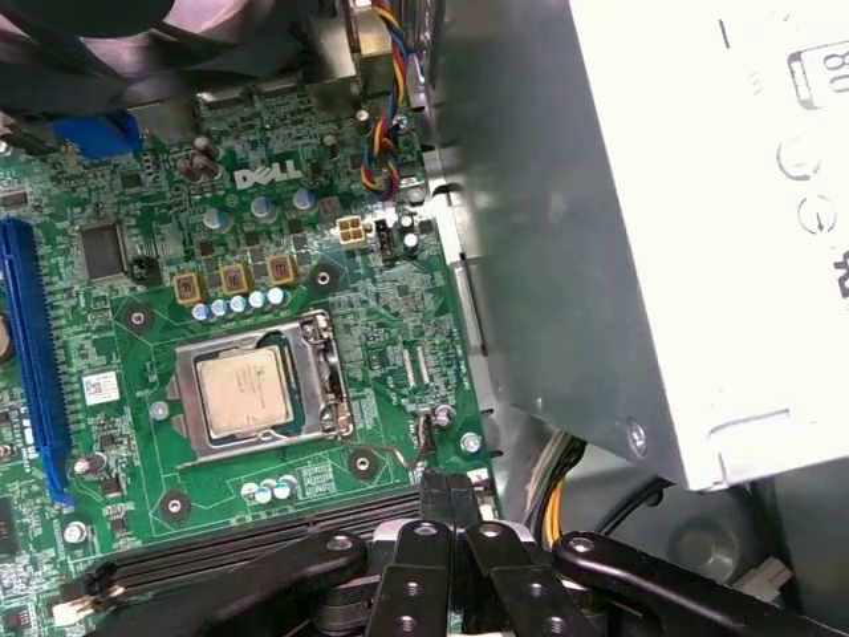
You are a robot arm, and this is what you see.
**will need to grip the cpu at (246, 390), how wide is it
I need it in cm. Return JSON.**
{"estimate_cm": 3.3}

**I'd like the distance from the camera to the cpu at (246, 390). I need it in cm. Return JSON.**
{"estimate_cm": 20.5}

